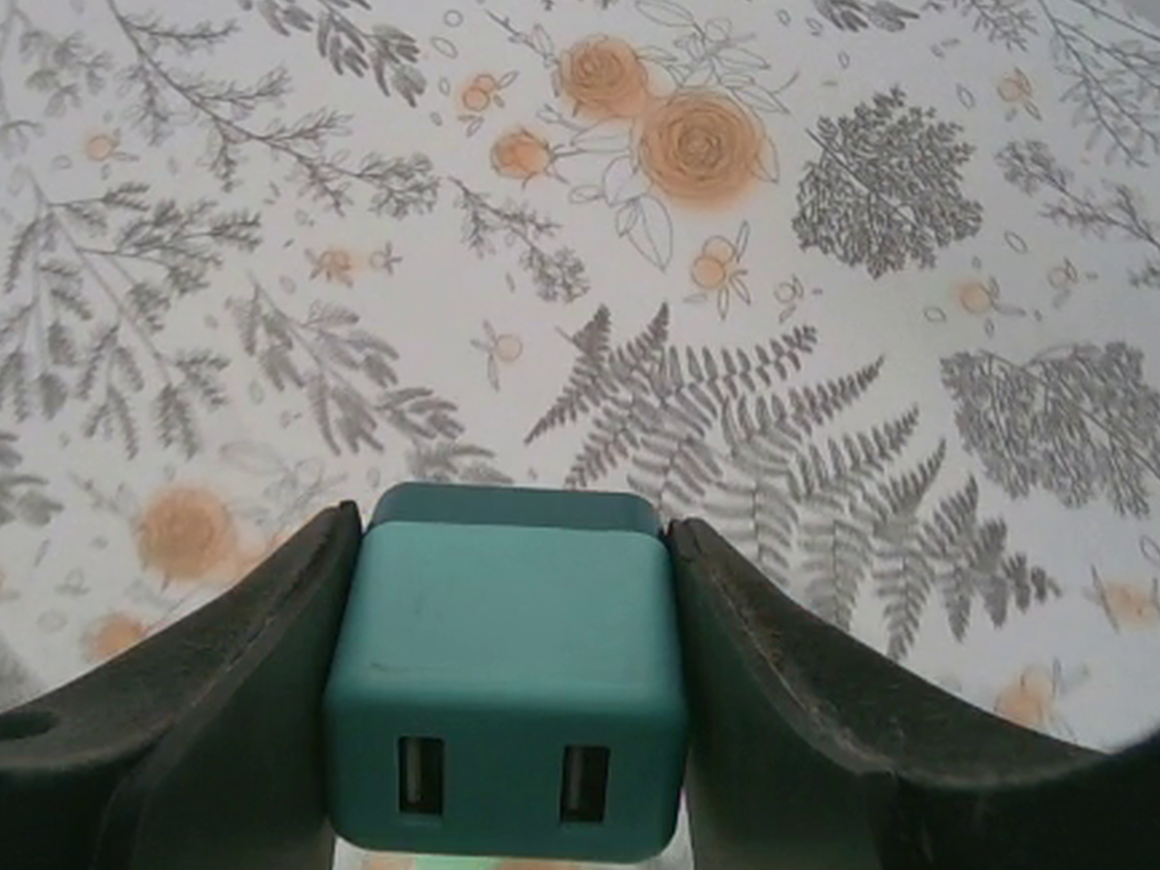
Estimate the teal plug seen at (507,721)'s real width, not how big it looks in the image. Answer in centimetres. Roughly is fine.
4 cm
From where this photo was taken, how far away is the teal plug seen at (507,721) in centimetres? Roughly is fine.
11 cm
